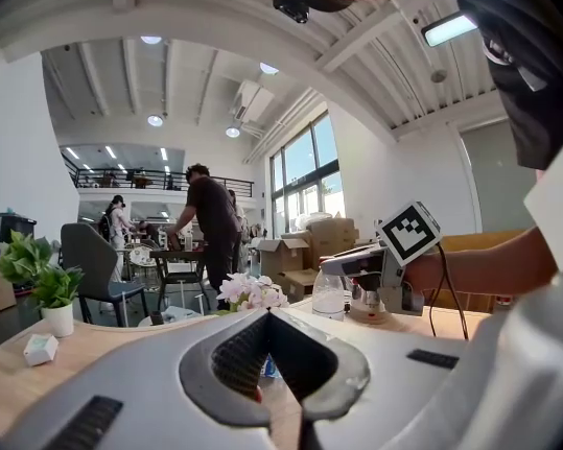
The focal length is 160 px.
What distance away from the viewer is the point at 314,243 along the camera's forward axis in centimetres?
265.9

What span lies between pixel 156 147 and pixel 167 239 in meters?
6.013

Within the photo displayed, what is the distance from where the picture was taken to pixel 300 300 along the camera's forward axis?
174.7 centimetres

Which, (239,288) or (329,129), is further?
(329,129)

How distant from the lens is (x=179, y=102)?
4.402 meters

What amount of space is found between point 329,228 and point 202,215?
1.815m

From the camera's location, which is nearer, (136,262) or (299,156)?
(136,262)

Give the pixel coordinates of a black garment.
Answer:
(540, 62)

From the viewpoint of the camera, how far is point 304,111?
4324 mm

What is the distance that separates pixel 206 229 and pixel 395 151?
126.60 inches

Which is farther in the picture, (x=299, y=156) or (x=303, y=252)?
(x=299, y=156)

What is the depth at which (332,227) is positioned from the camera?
233.2 centimetres

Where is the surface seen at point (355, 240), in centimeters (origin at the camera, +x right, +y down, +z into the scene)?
(118.5, 24.2, 242.3)

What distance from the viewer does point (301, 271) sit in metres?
2.377

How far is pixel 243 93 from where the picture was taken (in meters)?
3.825

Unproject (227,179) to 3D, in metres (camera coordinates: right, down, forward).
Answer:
(-2.331, -2.026, 6.486)

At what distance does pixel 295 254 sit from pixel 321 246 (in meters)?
0.457

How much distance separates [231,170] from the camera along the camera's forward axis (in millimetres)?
6618
